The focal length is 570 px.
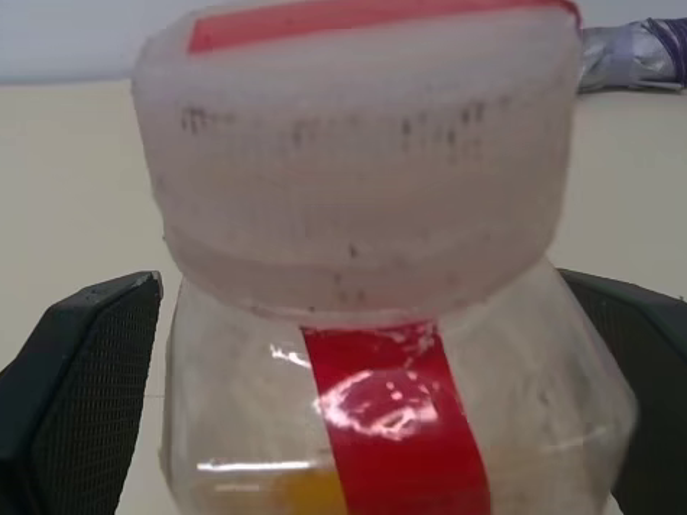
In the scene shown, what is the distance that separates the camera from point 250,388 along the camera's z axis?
0.245 ft

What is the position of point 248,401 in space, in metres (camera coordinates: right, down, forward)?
(-0.012, 0.019, 0.074)

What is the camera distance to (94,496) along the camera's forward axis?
6.9cm

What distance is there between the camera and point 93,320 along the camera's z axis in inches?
2.83

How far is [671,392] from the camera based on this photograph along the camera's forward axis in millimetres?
70

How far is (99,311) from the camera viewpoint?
0.07m

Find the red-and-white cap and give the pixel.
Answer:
[356,151]

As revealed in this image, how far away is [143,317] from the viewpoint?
0.09 meters

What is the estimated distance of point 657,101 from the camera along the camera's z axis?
1.357ft

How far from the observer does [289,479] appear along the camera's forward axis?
2.77 inches
